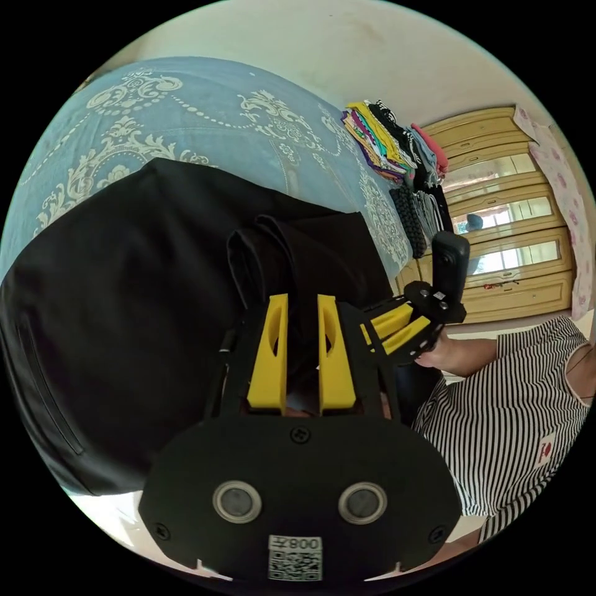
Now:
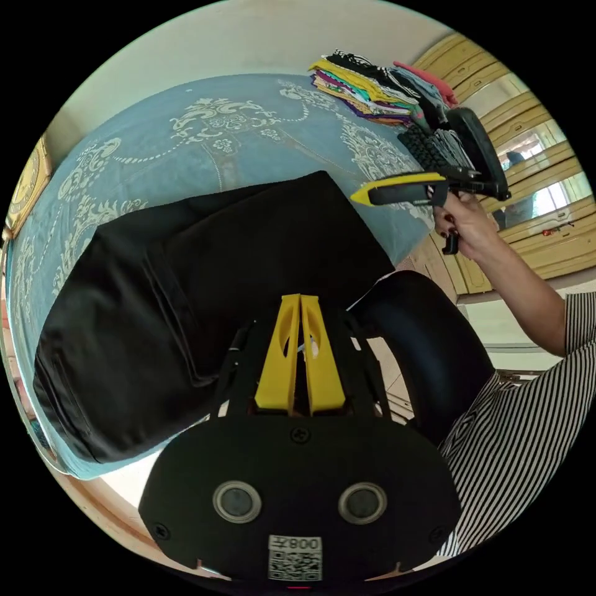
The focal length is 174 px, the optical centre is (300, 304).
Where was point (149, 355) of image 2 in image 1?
[218, 343]
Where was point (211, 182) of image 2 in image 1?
[280, 182]
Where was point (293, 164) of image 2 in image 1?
[334, 196]
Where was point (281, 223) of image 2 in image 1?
[338, 246]
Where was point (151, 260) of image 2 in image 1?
[247, 234]
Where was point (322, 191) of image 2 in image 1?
[358, 230]
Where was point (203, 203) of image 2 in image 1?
[287, 202]
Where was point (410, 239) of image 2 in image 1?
[391, 277]
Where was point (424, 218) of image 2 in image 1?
[398, 262]
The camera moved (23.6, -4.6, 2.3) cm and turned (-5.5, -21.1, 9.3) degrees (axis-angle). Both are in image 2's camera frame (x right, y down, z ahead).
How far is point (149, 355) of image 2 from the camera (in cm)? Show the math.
In image 1: (218, 343)
Lens distortion: too large to triangulate
Depth ≈ 21.9 cm
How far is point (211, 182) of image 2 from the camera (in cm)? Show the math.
In image 1: (280, 182)
Lens distortion: too large to triangulate
Depth ≈ 31.2 cm
